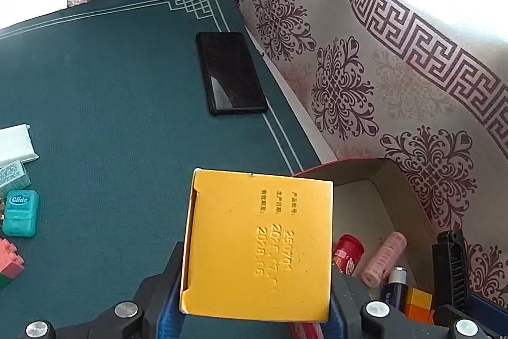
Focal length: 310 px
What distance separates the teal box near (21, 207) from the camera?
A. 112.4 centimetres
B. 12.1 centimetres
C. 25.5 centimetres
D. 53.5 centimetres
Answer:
C
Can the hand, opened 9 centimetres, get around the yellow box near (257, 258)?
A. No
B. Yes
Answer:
B
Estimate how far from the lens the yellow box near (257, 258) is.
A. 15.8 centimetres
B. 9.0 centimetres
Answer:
B
